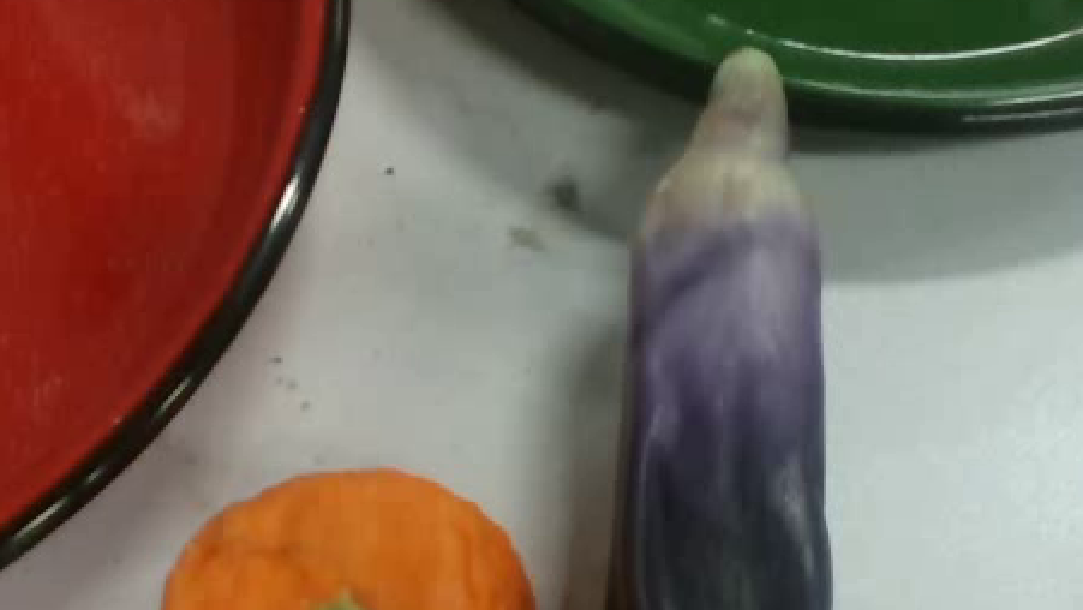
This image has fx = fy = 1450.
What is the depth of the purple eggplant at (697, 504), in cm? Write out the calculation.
True size ≈ 2.5 cm
Edge pixels: (617, 510), (821, 496)
Apparent size = √((821 - 617)² + (510 - 496)²) = 204 px
Depth = focal length × true size / apparent size = 1450 × 2.5 / 204 = 17.8 cm
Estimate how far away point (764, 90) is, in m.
0.214
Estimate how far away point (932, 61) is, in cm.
26.3
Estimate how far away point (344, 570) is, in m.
0.194
